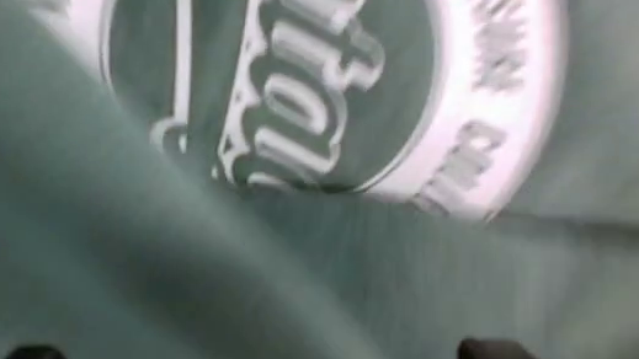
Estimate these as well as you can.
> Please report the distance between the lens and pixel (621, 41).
172 mm
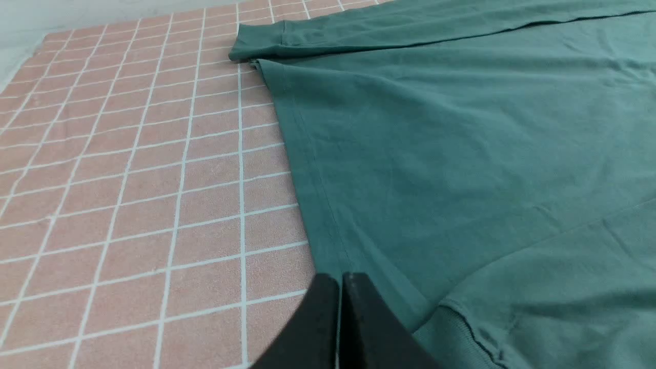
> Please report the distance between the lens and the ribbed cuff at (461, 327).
247 mm
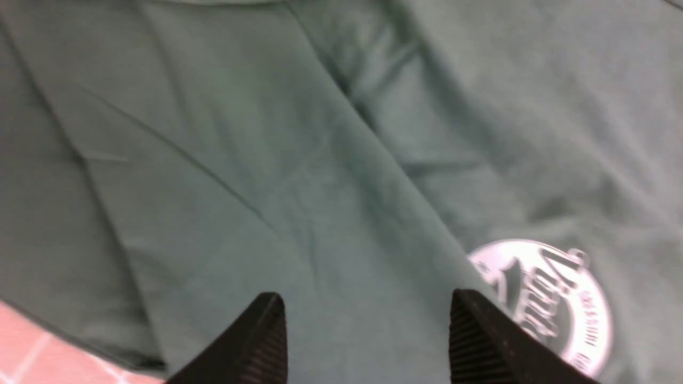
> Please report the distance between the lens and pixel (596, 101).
269 mm
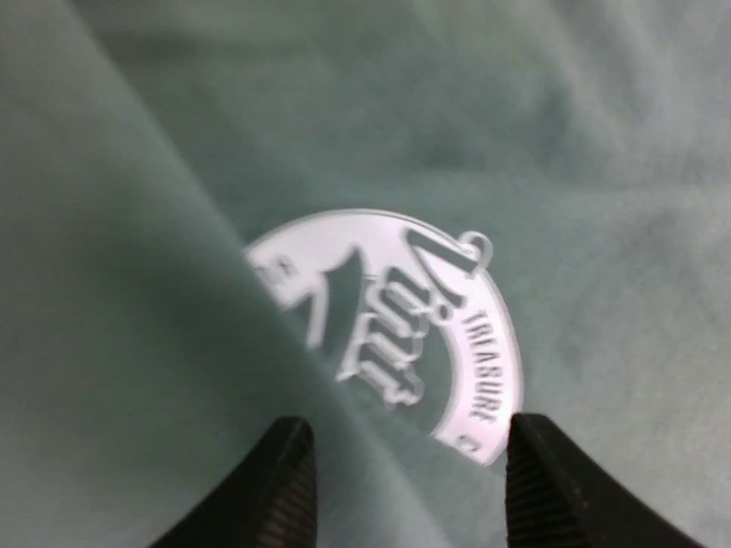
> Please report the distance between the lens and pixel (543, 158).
180 mm
